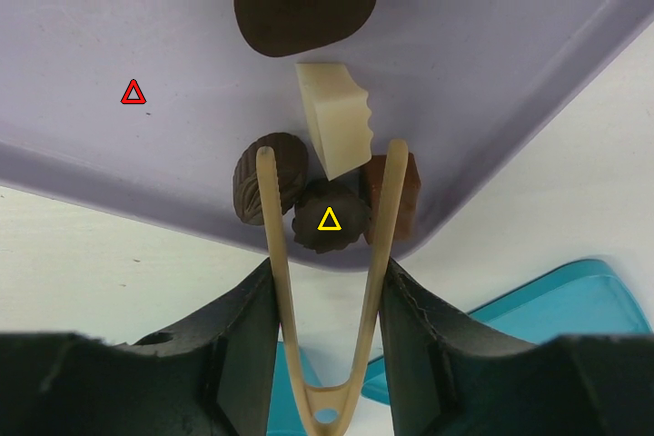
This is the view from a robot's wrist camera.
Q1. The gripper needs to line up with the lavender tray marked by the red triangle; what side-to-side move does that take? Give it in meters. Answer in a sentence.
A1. Lining my fingers up with the lavender tray marked by the red triangle takes a sideways move of 0.060m left.

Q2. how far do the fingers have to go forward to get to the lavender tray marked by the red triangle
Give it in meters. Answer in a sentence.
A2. The forward offset of the lavender tray marked by the red triangle from the gripper's fingertips along the gripper's pointing direction is 0.024m.

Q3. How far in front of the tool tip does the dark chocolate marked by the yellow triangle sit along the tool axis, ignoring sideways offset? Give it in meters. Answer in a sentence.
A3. The forward distance from the fingertips along the approach axis to the dark chocolate marked by the yellow triangle is 0.008m.

